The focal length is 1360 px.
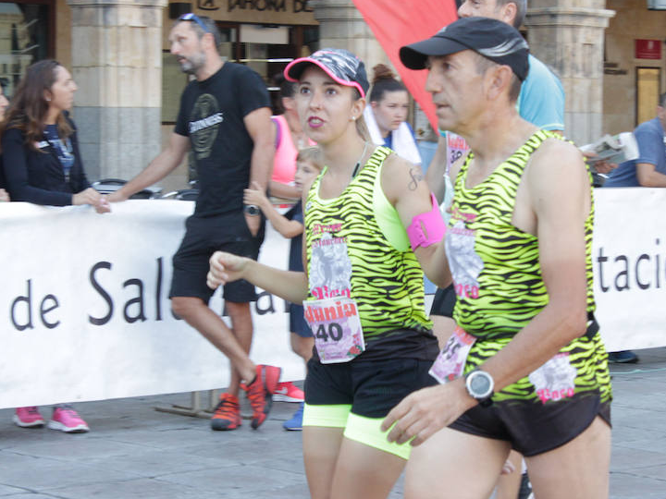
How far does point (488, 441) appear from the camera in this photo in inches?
127

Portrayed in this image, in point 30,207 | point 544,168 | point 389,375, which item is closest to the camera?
point 544,168

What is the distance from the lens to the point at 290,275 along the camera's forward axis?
4.11 meters

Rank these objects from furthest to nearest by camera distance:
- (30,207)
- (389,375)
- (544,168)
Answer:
(30,207) > (389,375) > (544,168)

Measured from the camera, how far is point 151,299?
7.32 m

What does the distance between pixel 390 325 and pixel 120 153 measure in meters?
10.0

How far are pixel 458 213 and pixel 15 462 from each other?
12.0 feet

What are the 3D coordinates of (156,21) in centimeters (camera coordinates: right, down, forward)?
(-173, -224, 1339)

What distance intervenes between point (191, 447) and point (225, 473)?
63 centimetres

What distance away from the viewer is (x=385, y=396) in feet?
12.5

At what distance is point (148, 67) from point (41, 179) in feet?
21.5

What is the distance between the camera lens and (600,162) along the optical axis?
9.38 metres

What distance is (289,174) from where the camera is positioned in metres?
7.55

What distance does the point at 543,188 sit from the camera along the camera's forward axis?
2.99m

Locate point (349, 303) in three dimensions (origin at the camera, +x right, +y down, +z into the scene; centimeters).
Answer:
(5, 15, 387)

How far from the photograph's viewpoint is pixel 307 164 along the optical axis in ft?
21.3

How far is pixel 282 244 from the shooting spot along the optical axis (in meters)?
7.91

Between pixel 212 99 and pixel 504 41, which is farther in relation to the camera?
pixel 212 99

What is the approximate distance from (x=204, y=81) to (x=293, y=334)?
1452 millimetres

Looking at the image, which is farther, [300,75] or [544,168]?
[300,75]

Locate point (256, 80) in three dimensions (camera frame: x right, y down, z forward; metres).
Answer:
(-0.39, -0.86, 6.89)

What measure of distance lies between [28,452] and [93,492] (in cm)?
101

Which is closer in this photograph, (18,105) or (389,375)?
(389,375)
